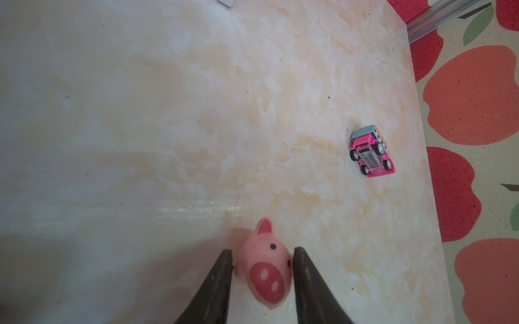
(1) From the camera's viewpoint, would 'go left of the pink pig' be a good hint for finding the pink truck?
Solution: no
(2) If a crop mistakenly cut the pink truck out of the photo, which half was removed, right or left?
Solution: right
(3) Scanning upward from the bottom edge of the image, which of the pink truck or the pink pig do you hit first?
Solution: the pink pig
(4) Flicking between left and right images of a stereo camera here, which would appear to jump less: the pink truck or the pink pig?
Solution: the pink truck
